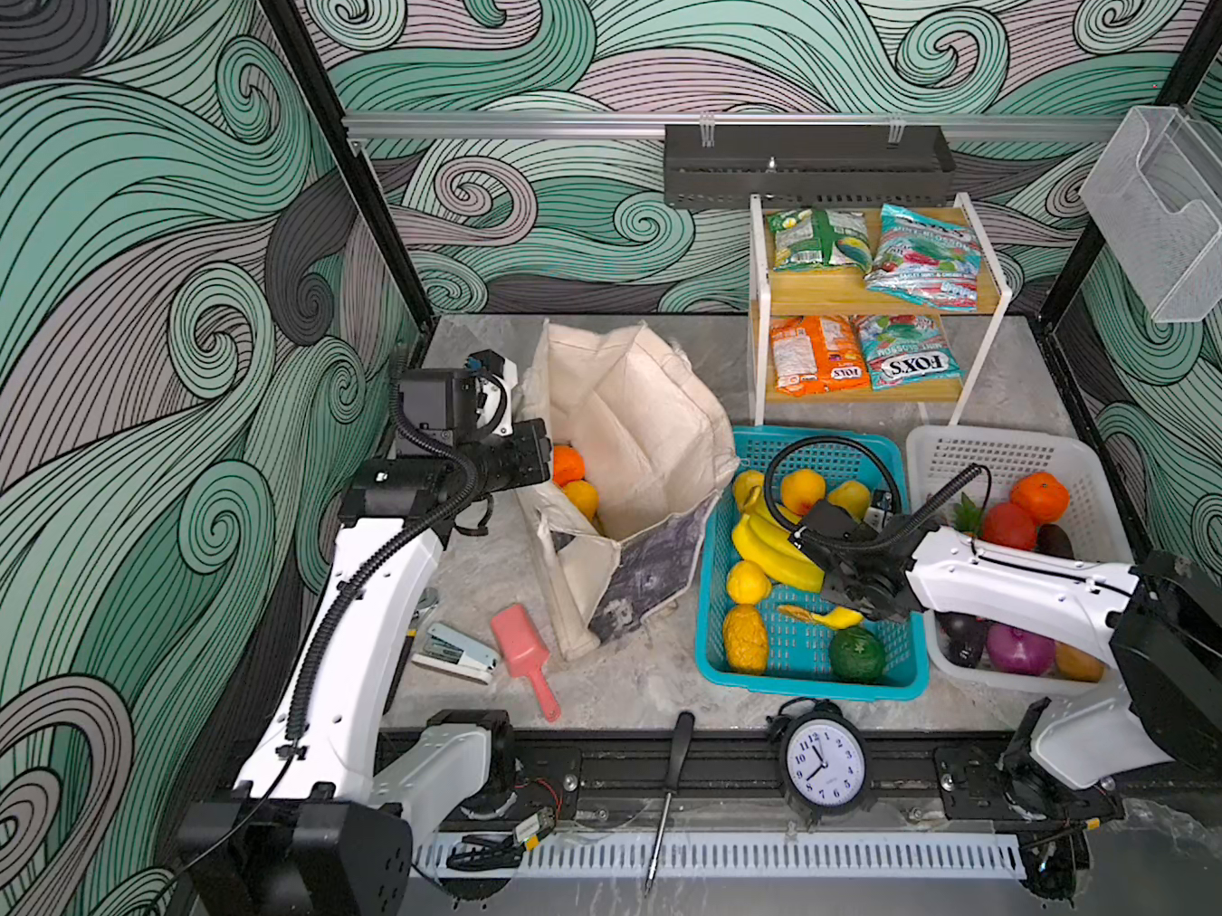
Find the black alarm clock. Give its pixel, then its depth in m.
(824, 764), 0.742 m
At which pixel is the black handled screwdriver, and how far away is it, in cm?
(686, 720), 78.0 cm
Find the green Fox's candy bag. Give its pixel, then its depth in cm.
(899, 349), 93.3 cm
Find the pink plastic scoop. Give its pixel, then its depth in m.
(525, 646), 0.830 m
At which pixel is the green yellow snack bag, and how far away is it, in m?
(812, 236), 0.797 m
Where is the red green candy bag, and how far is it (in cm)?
(921, 260), 78.2 cm
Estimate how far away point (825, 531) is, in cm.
68.9
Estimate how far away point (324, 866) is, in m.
0.37
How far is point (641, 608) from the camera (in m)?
0.85
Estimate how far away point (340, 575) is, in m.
0.46
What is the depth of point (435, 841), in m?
0.72
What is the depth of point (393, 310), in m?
1.17
